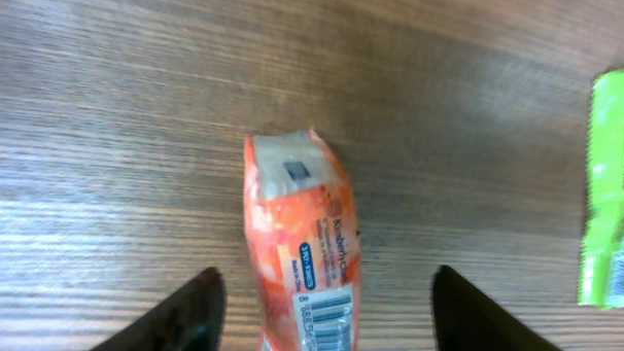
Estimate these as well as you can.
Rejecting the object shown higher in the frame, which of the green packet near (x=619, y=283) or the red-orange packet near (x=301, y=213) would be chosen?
the green packet
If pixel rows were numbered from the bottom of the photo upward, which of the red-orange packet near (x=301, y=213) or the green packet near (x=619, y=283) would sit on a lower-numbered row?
the green packet
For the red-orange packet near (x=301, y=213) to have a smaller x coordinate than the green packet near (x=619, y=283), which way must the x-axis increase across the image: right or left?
right
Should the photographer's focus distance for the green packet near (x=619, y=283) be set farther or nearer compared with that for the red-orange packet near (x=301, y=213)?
farther
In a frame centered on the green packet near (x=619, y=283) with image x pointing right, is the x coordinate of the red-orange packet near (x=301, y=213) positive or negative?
negative
